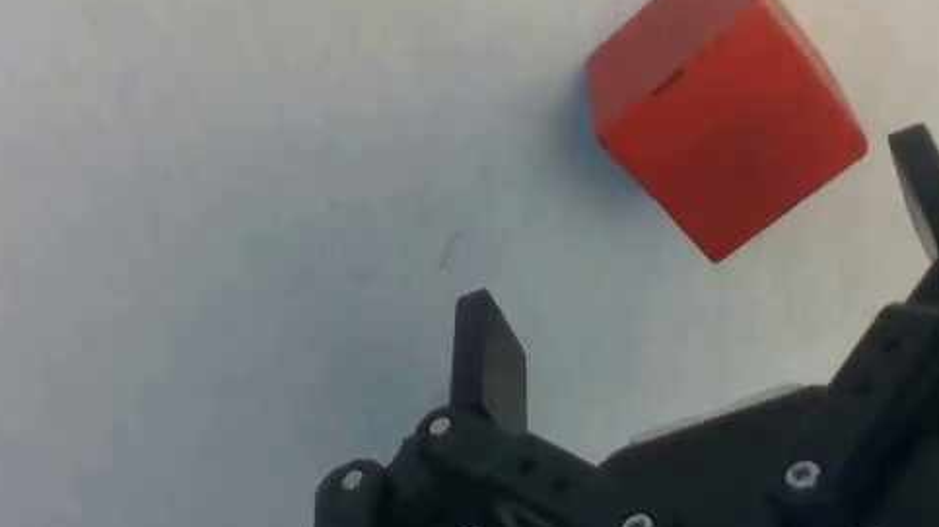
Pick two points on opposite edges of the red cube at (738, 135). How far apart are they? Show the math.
True span: about 6.5 cm
Edge pixels: (644, 10), (791, 206)
Span in pixels = sqrt((791 - 644)^2 + (206 - 10)^2) = 245 px
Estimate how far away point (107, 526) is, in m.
0.424
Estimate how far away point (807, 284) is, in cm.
37.0
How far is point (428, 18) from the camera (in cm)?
31.8
